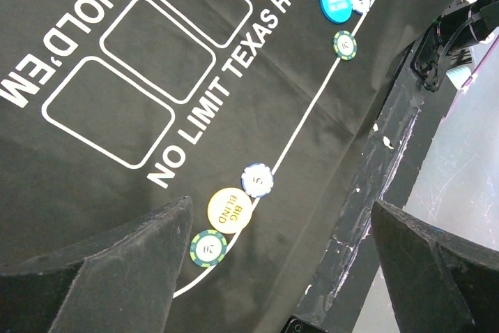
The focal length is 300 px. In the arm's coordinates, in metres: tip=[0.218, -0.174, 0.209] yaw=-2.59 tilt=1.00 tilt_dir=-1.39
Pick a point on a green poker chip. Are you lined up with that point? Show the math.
Green poker chip: pixel (209, 241)
Where the gripper would land if it went straight down: (192, 188)
Offset right in the picture: about 0.017 m
Offset up in the picture: about -0.058 m
Picture right, in the arm's axes = (cos(yaw), sin(yaw)) = (cos(-2.59), sin(-2.59)) = (-0.852, -0.524)
Picture up, in the arm's axes = (-sin(yaw), cos(yaw)) = (0.524, -0.852)
Move = offset right * picture right + offset up * picture up = 0.017 * (-0.852, -0.524) + (-0.058) * (0.524, -0.852) = (-0.045, 0.041) m
New position = tip + move = (0.218, -0.174) + (-0.045, 0.041) = (0.173, -0.133) m
Distance to move = sqrt((-0.045)^2 + 0.041^2) = 0.061 m
Lined up (within 0.02 m)? 0.061 >= 0.02, so no
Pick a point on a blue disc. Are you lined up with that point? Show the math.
Blue disc: pixel (334, 15)
Where the gripper would land if it went straight down: (192, 188)
Offset right in the picture: about 0.180 m
Offset up in the picture: about 0.228 m
Picture right, in the arm's axes = (cos(yaw), sin(yaw)) = (cos(-2.59), sin(-2.59)) = (-0.852, -0.524)
Picture up, in the arm's axes = (-sin(yaw), cos(yaw)) = (0.524, -0.852)
Move = offset right * picture right + offset up * picture up = 0.180 * (-0.852, -0.524) + 0.228 * (0.524, -0.852) = (-0.034, -0.289) m
New position = tip + move = (0.218, -0.174) + (-0.034, -0.289) = (0.184, -0.463) m
Distance to move = sqrt((-0.034)^2 + (-0.289)^2) = 0.291 m
Lined up (within 0.02 m)? 0.291 >= 0.02, so no
